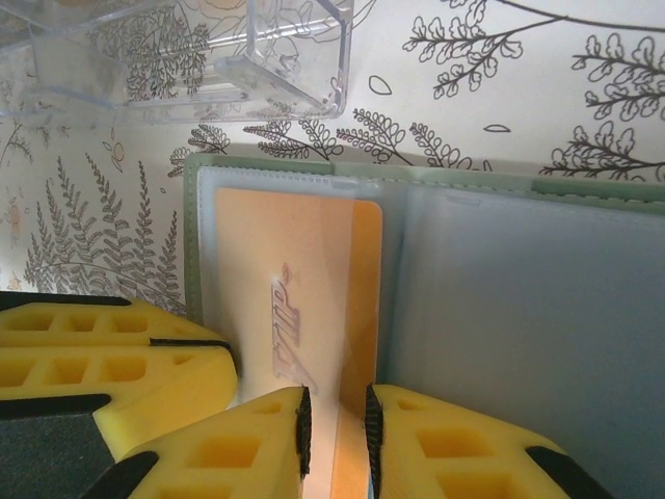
Point 586,342 is how far from the camera?
a: 7 centimeters
b: 15 centimeters
c: 33 centimeters
Answer:
a
The orange card seen at 312,260 is how far from the camera?
a: 10 centimeters
b: 5 centimeters
Answer:
a
Point 165,395 is how far from the camera?
a: 10 centimeters
b: 13 centimeters
Answer:
a
Point 432,361 is how far from the camera?
a: 19 centimeters
b: 9 centimeters
c: 4 centimeters
d: 2 centimeters
Answer:
b
Point 467,336 is how far from the camera?
a: 14 centimeters
b: 8 centimeters
Answer:
b
Point 473,247 is how far from the camera?
a: 29 centimeters
b: 15 centimeters
c: 8 centimeters
d: 55 centimeters
Answer:
c
Point 99,278 or point 415,141, which one's closer?
a: point 415,141
b: point 99,278
Answer:
a
How far does point 99,278 sit from the orange card seen at 312,260?
a: 13 centimeters
b: 9 centimeters
Answer:
a
